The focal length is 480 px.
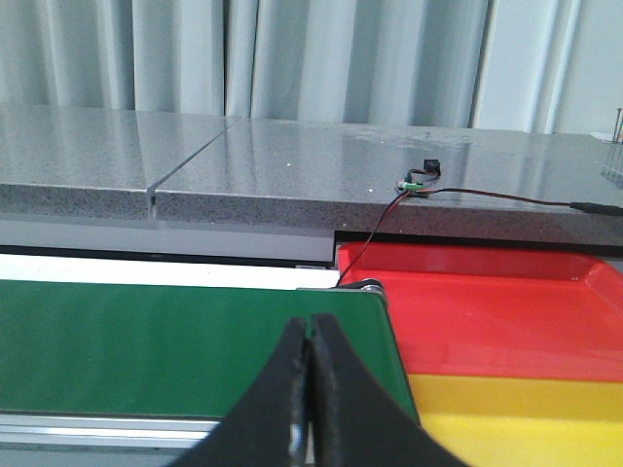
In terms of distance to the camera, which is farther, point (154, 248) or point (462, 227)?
point (154, 248)

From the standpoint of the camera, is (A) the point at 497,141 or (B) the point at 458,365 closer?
(B) the point at 458,365

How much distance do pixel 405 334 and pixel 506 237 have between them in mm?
196

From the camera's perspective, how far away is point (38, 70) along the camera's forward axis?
1.257 m

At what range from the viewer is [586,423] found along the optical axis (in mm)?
371

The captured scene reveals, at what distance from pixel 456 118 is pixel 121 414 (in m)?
1.124

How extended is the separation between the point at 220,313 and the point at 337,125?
812mm

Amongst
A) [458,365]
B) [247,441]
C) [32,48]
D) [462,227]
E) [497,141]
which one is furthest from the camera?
[32,48]

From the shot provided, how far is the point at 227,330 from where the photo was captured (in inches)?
13.85

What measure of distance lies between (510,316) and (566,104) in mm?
865

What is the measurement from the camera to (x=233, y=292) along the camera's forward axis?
402mm

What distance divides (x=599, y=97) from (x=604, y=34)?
0.471ft

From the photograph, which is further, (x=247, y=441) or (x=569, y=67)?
(x=569, y=67)

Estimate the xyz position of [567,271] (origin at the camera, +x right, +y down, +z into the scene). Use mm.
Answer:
(319, 61, 597)

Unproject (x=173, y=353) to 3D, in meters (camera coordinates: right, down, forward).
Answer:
(-0.091, 0.089, 0.325)

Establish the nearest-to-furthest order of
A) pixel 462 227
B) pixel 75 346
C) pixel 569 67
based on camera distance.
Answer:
pixel 75 346 < pixel 462 227 < pixel 569 67

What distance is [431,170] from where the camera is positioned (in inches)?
27.62

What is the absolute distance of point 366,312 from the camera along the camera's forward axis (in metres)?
0.382

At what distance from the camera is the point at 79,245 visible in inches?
24.05

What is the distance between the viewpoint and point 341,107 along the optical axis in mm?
1225

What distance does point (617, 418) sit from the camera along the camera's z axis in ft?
1.227

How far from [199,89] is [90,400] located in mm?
1022

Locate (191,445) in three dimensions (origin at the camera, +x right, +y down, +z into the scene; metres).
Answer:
(-0.066, 0.126, 0.273)
